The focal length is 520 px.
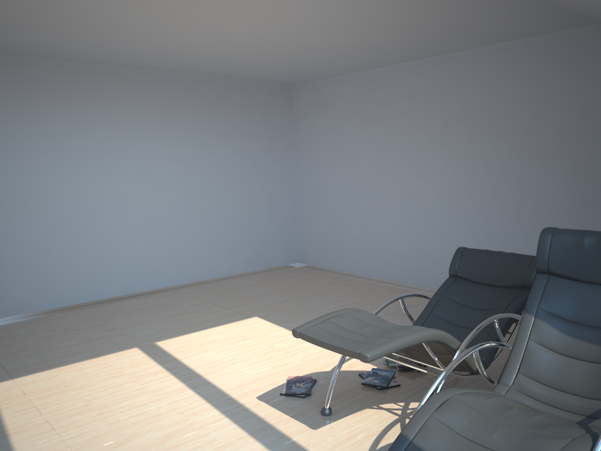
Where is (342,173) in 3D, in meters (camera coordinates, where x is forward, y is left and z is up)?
(7.71, -0.62, 0.77)

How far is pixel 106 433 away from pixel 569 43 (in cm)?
535

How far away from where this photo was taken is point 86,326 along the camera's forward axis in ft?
18.4

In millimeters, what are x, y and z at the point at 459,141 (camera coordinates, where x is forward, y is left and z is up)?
(6204, -1892, 997)

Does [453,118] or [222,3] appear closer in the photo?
[222,3]

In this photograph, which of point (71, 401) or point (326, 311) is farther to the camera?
point (326, 311)

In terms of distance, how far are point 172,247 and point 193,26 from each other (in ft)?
10.9

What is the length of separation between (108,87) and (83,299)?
2636 millimetres

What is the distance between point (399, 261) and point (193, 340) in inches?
125

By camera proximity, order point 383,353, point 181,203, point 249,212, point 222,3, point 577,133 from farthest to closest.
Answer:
point 249,212, point 181,203, point 577,133, point 222,3, point 383,353

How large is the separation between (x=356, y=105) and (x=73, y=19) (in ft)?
13.2

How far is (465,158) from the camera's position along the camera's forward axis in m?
6.16

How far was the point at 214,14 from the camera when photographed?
4.37 metres

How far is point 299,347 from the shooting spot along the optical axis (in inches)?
189

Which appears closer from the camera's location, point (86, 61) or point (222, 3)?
point (222, 3)

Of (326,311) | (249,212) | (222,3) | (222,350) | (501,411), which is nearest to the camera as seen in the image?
(501,411)

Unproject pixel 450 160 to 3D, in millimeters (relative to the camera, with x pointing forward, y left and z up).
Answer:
(6321, -1821, 788)

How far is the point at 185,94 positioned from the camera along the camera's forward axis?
7.12 meters

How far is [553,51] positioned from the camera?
5.30 m

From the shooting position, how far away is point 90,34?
4926 mm

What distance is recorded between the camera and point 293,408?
3.60m

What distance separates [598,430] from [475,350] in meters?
0.66

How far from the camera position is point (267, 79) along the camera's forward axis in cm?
775
